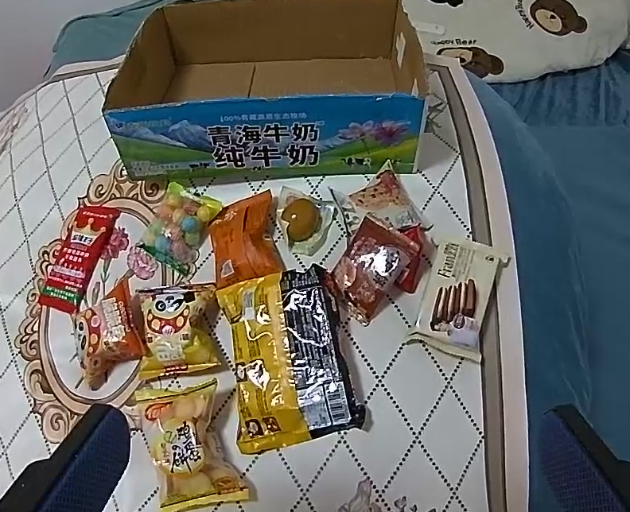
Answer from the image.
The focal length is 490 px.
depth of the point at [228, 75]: 68.9 cm
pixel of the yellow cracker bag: [188, 446]
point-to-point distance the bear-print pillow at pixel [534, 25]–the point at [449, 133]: 73.7 cm
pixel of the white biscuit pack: [455, 296]
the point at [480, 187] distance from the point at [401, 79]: 19.1 cm
